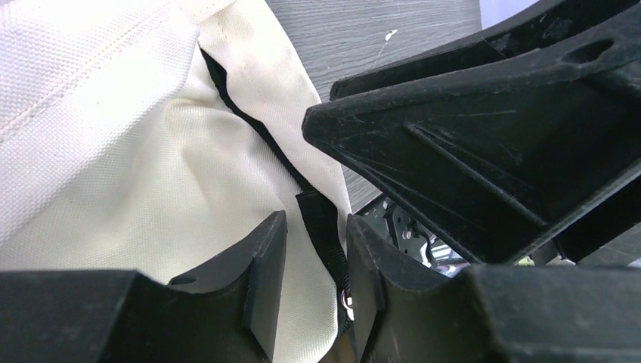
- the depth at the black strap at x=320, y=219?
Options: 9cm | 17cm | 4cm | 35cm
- 17cm
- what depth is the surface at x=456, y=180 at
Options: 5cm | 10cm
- 10cm
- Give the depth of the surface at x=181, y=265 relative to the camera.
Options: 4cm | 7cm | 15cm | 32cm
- 15cm
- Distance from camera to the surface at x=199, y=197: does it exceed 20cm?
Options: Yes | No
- No
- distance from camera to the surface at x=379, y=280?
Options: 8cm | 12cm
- 8cm
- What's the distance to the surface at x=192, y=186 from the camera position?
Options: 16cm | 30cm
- 16cm
